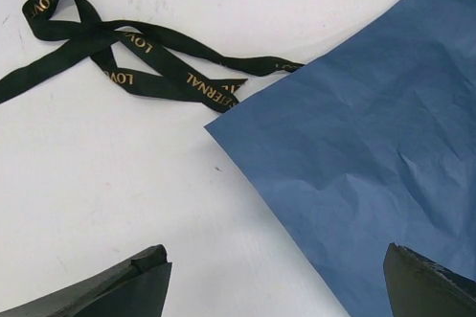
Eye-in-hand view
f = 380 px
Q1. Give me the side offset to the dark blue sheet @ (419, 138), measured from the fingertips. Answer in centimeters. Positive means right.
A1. +13.0

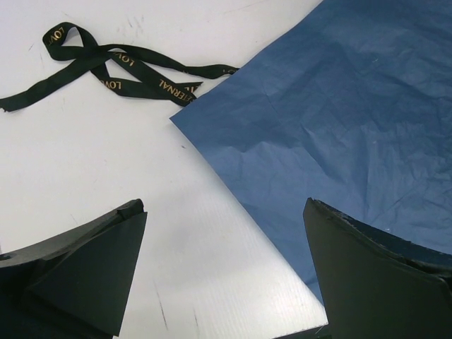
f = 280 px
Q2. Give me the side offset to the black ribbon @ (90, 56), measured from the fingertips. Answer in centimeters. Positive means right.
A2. -20.0

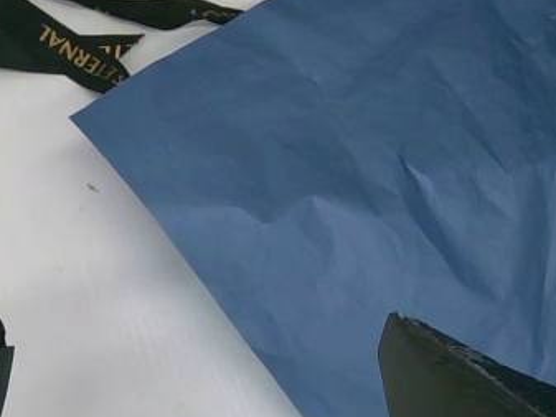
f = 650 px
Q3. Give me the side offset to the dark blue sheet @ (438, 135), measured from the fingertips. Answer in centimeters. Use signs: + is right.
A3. +12.9

